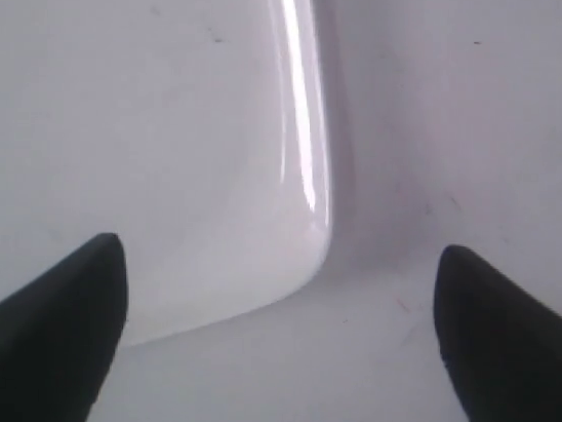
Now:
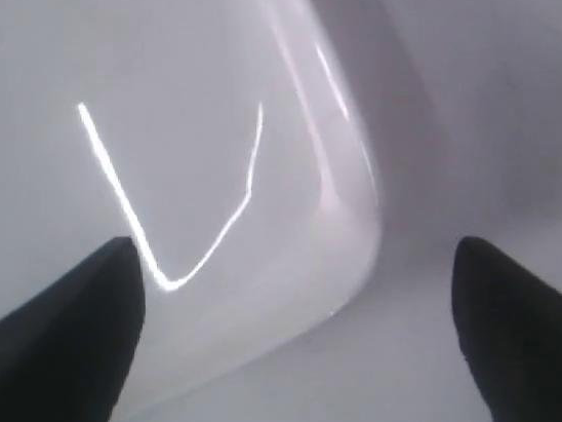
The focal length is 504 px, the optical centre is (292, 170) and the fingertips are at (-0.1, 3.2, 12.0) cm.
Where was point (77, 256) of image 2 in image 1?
[80, 238]
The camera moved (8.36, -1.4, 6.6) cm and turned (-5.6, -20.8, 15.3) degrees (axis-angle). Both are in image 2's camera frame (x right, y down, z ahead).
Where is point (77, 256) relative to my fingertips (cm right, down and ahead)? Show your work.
Match in image 1: (80, 238)
Lens distortion: small
Corrected for the turn = (80, 238) rotated by (5.6, 20.8, -15.3) degrees = (290, 211)
Parallax in x = 290 - 77 = 213 px
Pixels from centre = 290 - 292 = -2 px
Depth = (focal length · move right - pixels from centre · move ahead) / parallax = (504 · 8.36 - (-2) · 6.6) / 213 = (4213.44 - (-13.2)) / 213 = 4226.64 / 213 = 19.8 cm
Right of the camera = (x - centre x) · depth / focal length = (77 - 292) · 19.8 / 504 = -8.4 cm
Down from the camera = (y - centre y) · depth / focal length = (256 - 170) · 19.8 / 504 = 3.4 cm
Offset = (right, down, depth) - fingertips = (-8.4, 3.4, 19.8) - (-0.1, 3.2, 12.0) = (-8.3, 0.2, 7.8) cm
Between the fingers? no
